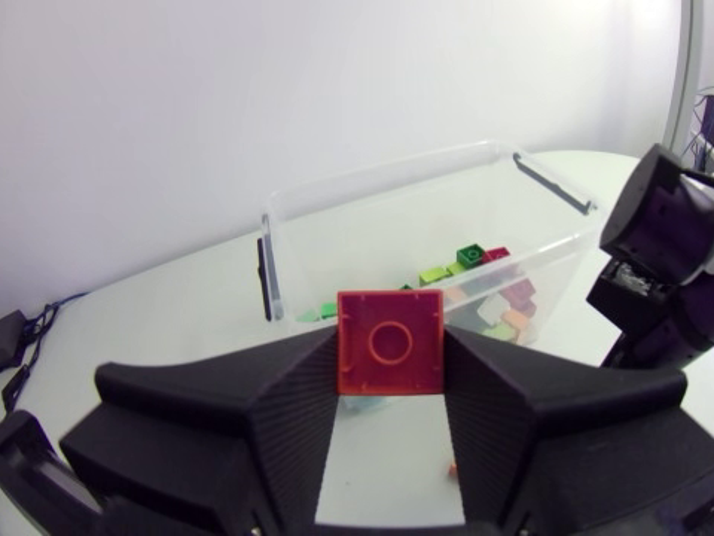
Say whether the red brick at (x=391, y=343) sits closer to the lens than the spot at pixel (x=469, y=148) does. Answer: yes
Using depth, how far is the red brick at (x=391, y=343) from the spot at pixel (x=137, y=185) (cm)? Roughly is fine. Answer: about 57 cm
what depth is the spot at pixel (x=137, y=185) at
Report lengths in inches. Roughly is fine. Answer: about 19 in
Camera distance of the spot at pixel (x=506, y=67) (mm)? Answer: about 557 mm
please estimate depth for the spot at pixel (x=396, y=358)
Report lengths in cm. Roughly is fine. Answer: about 10 cm
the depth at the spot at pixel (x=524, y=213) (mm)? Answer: about 347 mm
